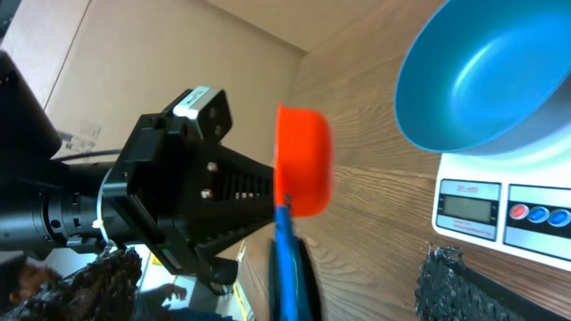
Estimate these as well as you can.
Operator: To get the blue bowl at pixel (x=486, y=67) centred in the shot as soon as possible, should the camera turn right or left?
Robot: right
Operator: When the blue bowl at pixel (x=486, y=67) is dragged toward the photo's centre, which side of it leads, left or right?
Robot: left
